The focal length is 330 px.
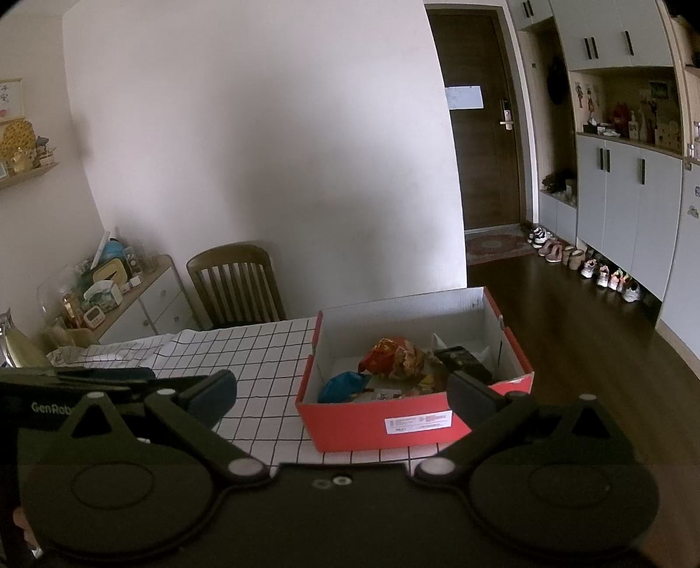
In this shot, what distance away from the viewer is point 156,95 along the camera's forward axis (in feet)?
3.21

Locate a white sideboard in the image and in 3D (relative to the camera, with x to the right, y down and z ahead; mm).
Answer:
(145,302), at (-786, 16, 1121)

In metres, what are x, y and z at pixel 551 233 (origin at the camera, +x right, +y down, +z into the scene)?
(1.770, -0.554, 2.327)

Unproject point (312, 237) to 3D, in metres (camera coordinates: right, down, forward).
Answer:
(-0.125, -0.245, 1.296)

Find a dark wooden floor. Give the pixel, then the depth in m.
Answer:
(590, 350), 1.313 m

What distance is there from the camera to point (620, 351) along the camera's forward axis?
1227mm

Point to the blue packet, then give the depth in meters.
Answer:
(343,384), 0.443 meters

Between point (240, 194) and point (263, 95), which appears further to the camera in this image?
point (240, 194)

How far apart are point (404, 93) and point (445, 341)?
0.93m

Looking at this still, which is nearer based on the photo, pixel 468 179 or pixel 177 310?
pixel 177 310

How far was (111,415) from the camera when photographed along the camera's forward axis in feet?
0.20

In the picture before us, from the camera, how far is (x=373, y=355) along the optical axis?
0.47 meters

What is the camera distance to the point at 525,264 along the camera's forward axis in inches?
86.71

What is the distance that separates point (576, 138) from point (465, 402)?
2.46 metres

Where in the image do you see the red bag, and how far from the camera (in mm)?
[384,356], 471 mm

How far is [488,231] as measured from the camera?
9.103ft

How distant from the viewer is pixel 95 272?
103.4 cm

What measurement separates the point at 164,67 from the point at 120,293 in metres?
0.93

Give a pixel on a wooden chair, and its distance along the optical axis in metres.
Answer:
(236, 283), 1.362 metres

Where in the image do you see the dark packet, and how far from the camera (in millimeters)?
(463,362), 398 millimeters

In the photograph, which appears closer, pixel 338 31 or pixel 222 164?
pixel 338 31

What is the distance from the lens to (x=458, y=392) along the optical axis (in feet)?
0.38

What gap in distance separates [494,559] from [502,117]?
3114 mm
